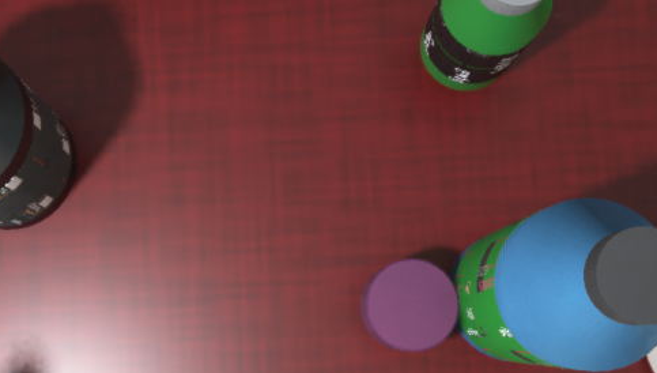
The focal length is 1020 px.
Query: Estimate, in the real 3D scene, the distance from the point at (529, 25) to the point at (89, 357).
(A) 253 millimetres (B) 154 millimetres
Result: A
Query: dist the point at (40, 83) to the point at (225, 131)?
(A) 32 millimetres (B) 18 millimetres (C) 96 millimetres (D) 55 millimetres
Result: C
Query: How far off is the point at (89, 357) from whoever took this picture?
(A) 480 millimetres (B) 131 millimetres (C) 69 millimetres (D) 251 millimetres
Result: A
